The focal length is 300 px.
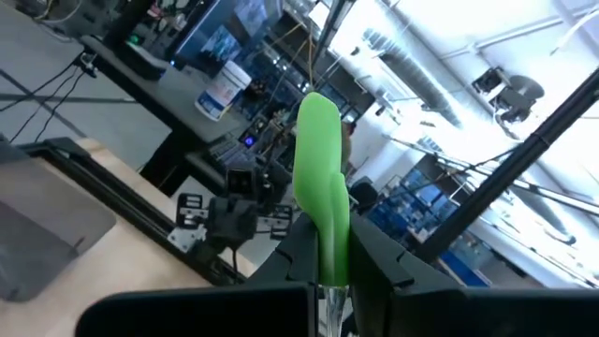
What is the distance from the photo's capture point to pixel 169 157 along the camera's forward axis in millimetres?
942

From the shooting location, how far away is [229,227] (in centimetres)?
45.1

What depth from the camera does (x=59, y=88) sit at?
103.02 inches

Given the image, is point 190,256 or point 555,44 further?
point 555,44

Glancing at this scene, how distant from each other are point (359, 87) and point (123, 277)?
4727mm

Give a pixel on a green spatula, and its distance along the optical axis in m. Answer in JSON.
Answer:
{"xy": [319, 191], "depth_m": 0.094}

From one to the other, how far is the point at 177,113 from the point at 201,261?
498mm

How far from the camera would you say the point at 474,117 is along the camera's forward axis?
3999 millimetres

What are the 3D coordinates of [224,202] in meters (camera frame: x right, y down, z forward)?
(-0.119, 0.047, 0.462)

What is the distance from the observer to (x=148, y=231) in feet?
1.994

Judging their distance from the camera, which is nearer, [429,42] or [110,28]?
[110,28]

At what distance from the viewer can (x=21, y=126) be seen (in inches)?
77.91

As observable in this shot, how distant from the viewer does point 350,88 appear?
481.8 cm

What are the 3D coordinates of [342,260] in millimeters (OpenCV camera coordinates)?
(12, 26, 89)

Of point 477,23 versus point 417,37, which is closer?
point 477,23

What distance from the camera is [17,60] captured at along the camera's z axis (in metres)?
2.519

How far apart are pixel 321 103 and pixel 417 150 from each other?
5.164 m

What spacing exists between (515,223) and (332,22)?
4.006 meters
